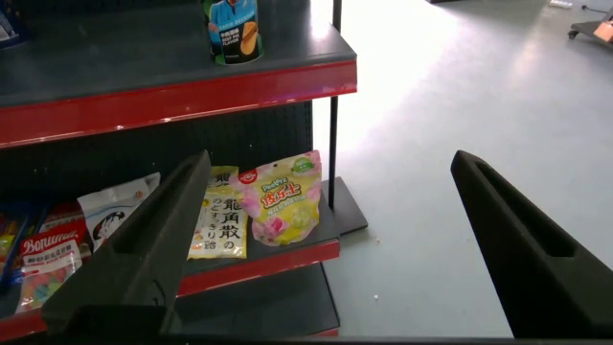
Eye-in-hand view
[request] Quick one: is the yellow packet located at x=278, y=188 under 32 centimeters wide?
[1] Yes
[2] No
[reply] 1
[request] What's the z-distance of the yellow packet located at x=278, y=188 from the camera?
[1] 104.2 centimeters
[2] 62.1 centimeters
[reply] 2
